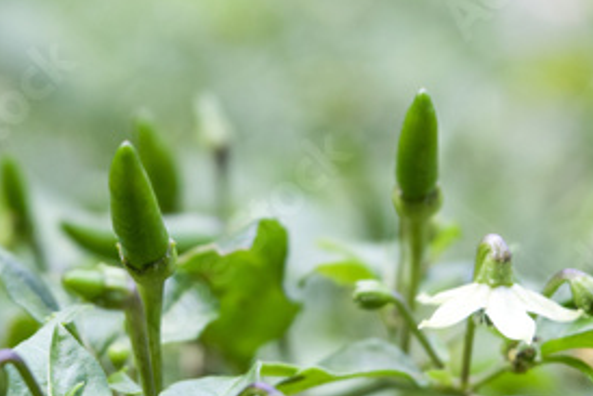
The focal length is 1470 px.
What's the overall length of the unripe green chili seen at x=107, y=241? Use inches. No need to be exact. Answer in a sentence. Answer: Based on the photo, the length of the unripe green chili seen at x=107, y=241 is estimated at 1 inch.
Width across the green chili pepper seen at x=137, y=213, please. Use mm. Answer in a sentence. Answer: The real width of the green chili pepper seen at x=137, y=213 is roughly 6 millimetres.
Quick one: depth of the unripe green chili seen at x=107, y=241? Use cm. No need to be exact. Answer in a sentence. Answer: From where the picture was taken, the unripe green chili seen at x=107, y=241 is about 22 centimetres away.
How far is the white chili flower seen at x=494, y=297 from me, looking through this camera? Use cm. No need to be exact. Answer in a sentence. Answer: The white chili flower seen at x=494, y=297 sits 18 centimetres from the camera.
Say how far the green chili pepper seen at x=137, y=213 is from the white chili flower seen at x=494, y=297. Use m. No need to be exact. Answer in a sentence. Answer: distance from the green chili pepper seen at x=137, y=213 to the white chili flower seen at x=494, y=297 is roughly 0.04 metres
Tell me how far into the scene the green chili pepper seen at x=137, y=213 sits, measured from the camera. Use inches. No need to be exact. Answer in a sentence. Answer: The green chili pepper seen at x=137, y=213 is at a depth of 7 inches.
